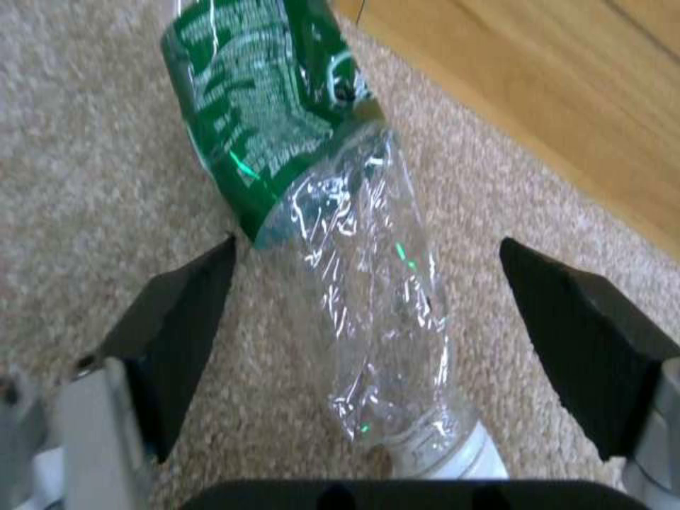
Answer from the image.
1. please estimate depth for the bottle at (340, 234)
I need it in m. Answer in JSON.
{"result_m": 0.103}
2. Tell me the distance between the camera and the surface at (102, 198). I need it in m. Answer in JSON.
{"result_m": 0.120}
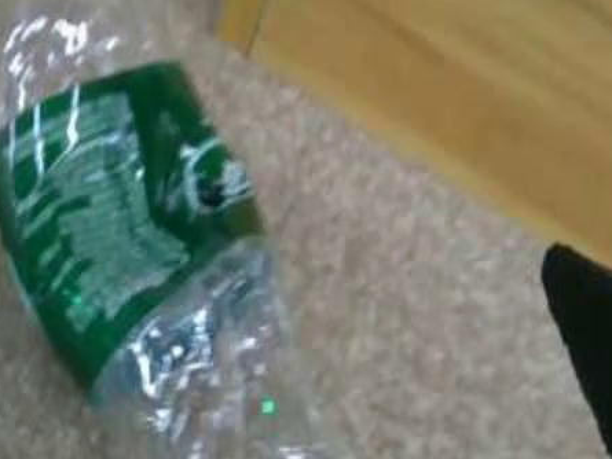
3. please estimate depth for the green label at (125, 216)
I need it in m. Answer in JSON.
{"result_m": 0.154}
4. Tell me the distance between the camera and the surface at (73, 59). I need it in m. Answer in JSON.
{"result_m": 0.158}
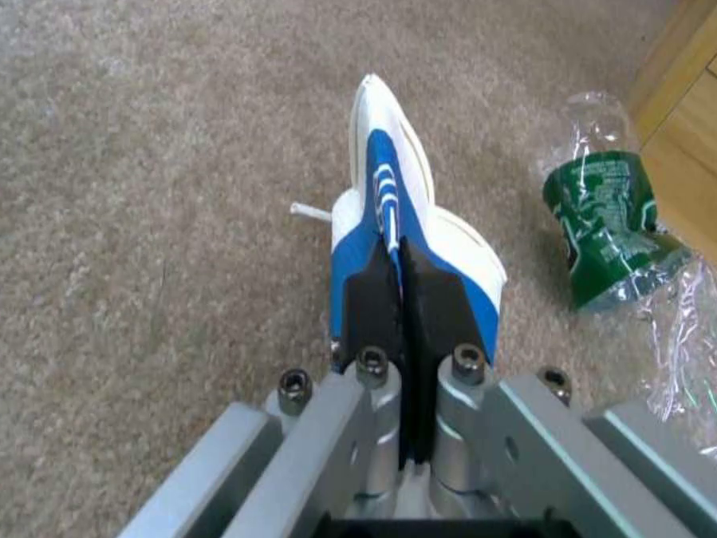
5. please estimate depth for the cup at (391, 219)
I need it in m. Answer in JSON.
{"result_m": 0.140}
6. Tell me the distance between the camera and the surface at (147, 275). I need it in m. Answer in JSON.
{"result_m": 0.156}
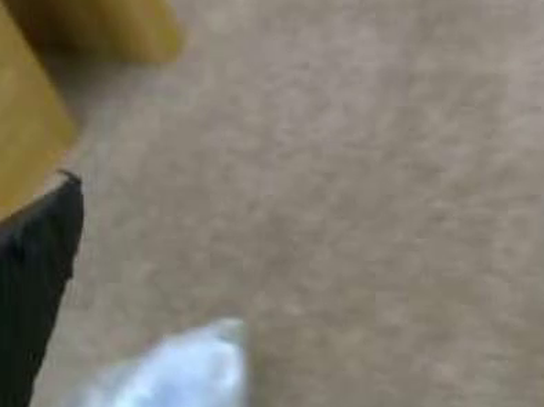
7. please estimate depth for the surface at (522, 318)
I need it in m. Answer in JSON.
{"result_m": 0.270}
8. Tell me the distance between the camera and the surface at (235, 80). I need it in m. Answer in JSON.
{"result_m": 0.511}
